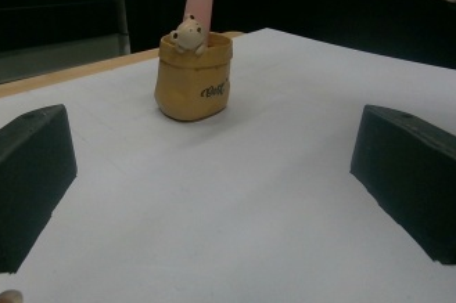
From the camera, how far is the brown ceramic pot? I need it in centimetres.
30.1 cm

